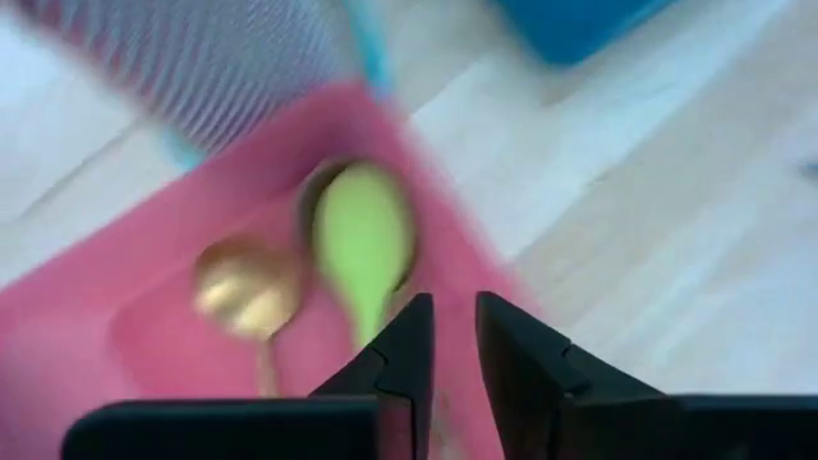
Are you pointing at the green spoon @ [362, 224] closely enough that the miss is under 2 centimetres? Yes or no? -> No
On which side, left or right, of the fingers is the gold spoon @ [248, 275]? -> Left
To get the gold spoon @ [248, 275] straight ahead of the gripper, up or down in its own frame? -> Down
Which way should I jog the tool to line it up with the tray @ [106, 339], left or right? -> Left
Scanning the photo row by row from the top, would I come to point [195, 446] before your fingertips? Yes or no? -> No
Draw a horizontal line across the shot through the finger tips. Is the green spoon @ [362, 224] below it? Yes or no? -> No
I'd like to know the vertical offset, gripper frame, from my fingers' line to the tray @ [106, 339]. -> 6.1 centimetres down
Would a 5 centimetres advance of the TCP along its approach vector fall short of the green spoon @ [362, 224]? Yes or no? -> Yes
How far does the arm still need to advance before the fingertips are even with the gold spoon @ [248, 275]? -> 7.4 centimetres
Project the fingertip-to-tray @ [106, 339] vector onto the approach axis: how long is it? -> 7.4 centimetres
